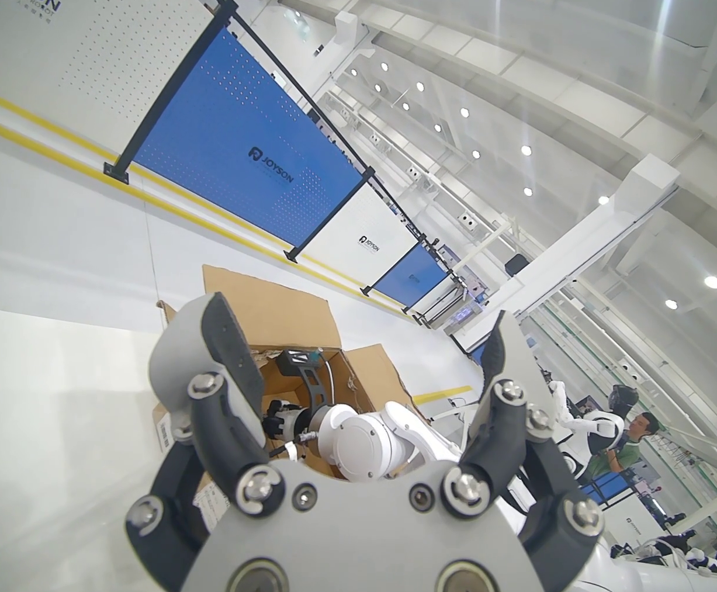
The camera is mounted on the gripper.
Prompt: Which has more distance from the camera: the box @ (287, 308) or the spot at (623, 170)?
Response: The spot at (623, 170).

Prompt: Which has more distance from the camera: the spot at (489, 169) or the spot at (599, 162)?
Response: The spot at (489, 169).

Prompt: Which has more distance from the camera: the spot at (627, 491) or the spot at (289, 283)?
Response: The spot at (627, 491).

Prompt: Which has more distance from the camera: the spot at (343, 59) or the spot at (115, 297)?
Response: The spot at (343, 59).

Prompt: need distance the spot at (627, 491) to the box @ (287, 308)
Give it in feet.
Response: 21.8 ft.

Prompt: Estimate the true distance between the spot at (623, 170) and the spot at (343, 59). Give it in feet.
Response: 27.9 ft.

